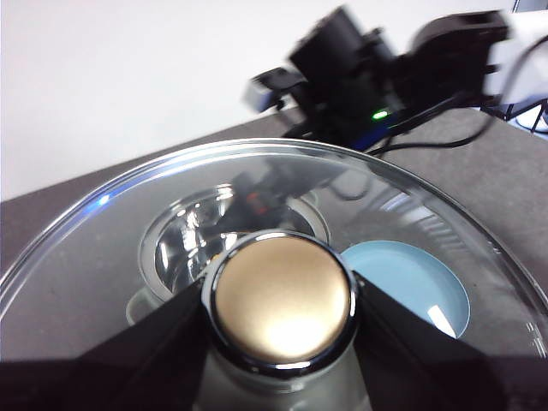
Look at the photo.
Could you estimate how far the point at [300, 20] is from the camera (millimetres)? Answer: 930 mm
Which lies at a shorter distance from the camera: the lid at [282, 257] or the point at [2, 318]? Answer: the lid at [282, 257]
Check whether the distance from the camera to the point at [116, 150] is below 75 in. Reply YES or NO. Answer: YES
